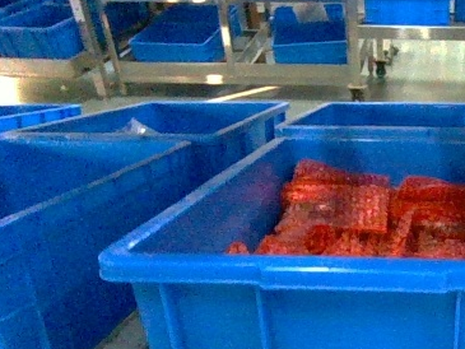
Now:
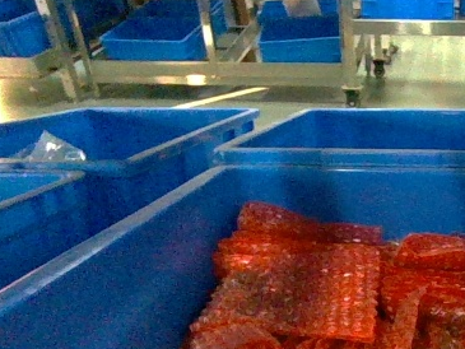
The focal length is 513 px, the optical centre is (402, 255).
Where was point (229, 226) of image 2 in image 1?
[289, 175]
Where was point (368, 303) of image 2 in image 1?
[382, 214]
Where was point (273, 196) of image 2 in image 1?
[317, 157]
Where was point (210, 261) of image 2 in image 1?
[279, 196]
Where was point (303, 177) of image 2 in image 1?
[336, 144]
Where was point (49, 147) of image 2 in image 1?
[138, 129]
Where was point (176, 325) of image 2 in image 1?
[265, 228]
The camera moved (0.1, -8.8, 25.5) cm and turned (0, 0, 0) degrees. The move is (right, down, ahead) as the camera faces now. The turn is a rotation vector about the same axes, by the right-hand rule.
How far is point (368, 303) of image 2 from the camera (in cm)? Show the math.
Match in image 1: (382, 214)
Lens distortion: small
With the camera's turn undone = (382, 214) rotated by (0, 0, 0) degrees = (382, 214)
Disparity in y = 214 - 303 = -89 px
Pixels from centre = 214 - 255 = -41 px
Depth = (focal length × move down - pixels from centre × move ahead) / disparity = (513 × (-8.8) - (-41) × 25.5) / (-89) = (-4514.4 - (-1045.5)) / (-89) = -3468.9 / (-89) = 39.0 cm
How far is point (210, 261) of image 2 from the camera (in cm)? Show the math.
Match in image 1: (279, 196)
Lens distortion: small
With the camera's turn undone = (279, 196) rotated by (0, 0, 0) degrees = (279, 196)
Disparity in x = 279 - 210 = 69 px
Pixels from centre = 279 - 402 = -123 px
Depth = (focal length × move right - pixels from centre × move ahead) / disparity = (513 × 0.1 - (-123) × 25.5) / 69 = (51.3 - (-3136.5)) / 69 = 3187.8 / 69 = 46.2 cm
